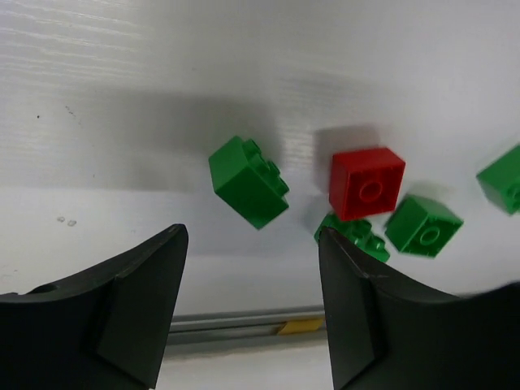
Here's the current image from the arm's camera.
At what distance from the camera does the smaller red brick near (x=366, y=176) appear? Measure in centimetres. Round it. Maybe 16cm.
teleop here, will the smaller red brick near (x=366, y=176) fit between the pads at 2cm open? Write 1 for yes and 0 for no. 0
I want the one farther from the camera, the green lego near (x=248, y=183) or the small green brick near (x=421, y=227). My answer is the small green brick.
